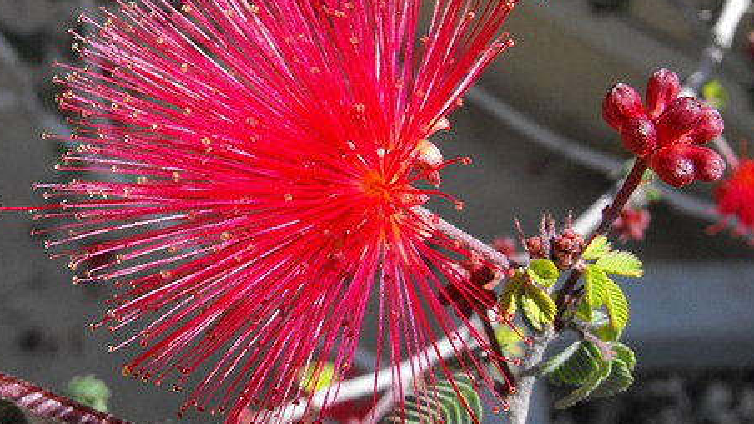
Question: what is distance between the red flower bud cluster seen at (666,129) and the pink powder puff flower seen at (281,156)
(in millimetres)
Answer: 36

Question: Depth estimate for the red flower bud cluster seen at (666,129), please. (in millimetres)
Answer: 108

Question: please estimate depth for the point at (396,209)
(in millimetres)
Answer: 125

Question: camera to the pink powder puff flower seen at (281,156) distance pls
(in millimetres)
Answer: 126

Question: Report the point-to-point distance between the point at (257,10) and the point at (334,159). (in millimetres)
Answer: 15

